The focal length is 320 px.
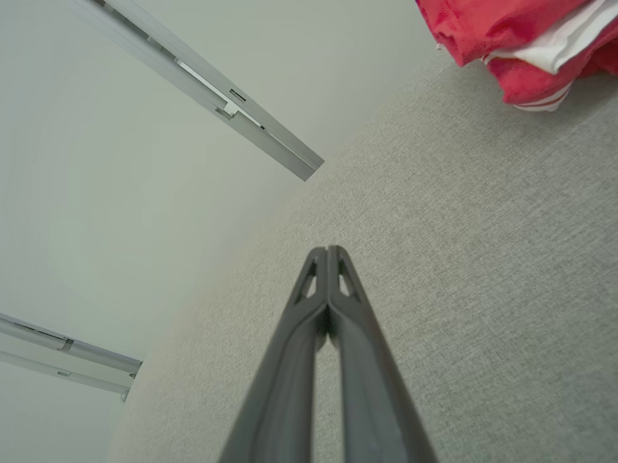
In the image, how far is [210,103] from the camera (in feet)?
2.19

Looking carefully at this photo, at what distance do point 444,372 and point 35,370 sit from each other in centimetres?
135.6

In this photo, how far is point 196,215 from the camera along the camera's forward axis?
0.83 metres

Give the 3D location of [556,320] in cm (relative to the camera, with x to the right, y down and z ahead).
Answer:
(10.7, 3.9, 13.2)

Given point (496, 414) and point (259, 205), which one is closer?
point (496, 414)

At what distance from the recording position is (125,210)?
31.93 inches

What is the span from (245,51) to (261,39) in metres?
0.04

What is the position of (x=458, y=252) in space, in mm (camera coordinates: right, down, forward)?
(88, 12, 185)

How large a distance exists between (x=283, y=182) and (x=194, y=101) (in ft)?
0.87

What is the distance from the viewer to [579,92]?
17.4 cm

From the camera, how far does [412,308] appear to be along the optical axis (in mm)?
189

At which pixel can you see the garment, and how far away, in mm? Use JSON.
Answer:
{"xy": [547, 38], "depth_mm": 154}

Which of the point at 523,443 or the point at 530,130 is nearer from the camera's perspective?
the point at 523,443

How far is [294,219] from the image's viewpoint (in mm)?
391

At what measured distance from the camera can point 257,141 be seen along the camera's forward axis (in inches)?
28.42

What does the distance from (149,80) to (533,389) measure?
74.9 centimetres

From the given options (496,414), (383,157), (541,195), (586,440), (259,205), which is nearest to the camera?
(586,440)

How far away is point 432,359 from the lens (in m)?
0.17
